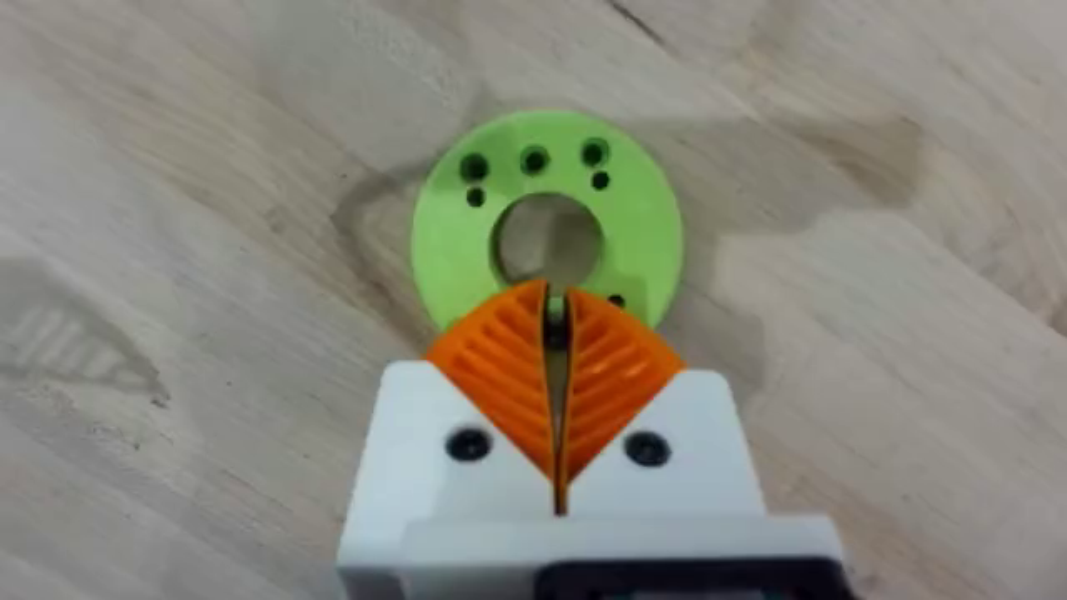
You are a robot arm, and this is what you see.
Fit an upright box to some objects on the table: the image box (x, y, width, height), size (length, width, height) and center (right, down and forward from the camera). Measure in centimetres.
green ring disc: [412, 112, 272, 218]; [8.2, 6.2, 3.2]; [0.5, -2.6, 19.1] cm

